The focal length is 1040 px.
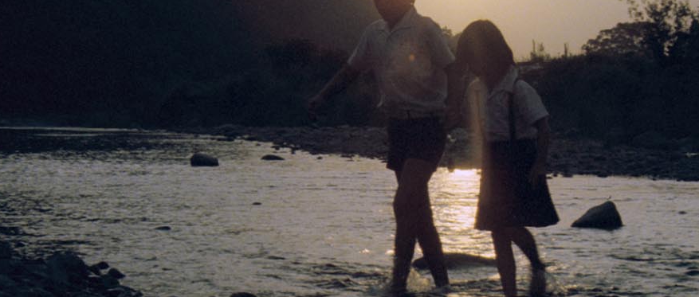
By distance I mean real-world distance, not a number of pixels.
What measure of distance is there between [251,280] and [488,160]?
1629 millimetres

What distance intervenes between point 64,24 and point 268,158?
172 feet

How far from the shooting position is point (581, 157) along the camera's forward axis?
18871mm

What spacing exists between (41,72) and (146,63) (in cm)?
859

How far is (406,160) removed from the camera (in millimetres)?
5795

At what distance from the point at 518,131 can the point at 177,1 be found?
74626mm

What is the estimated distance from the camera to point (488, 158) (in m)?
5.71

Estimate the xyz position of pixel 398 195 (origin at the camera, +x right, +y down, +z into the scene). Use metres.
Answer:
(0.28, 0.26, 5.83)

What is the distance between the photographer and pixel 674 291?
5759mm

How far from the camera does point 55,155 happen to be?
20.7 metres

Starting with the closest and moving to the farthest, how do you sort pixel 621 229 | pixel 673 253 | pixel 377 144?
pixel 673 253 < pixel 621 229 < pixel 377 144

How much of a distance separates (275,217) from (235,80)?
44842mm

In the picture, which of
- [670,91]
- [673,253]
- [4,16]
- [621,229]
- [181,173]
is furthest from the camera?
[4,16]

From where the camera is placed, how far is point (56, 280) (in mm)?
5815

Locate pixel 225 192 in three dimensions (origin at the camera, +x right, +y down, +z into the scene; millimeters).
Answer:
(-1474, 521, 12500)

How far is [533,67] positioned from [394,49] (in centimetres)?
3796

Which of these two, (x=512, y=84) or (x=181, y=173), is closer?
(x=512, y=84)

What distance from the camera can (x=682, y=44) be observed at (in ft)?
122

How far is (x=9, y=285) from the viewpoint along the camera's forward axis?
17.7ft

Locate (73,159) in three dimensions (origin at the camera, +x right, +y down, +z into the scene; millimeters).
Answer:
(-5104, 200, 19483)

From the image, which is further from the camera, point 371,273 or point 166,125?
point 166,125

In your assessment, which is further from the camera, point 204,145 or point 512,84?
point 204,145

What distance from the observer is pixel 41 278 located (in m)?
5.82
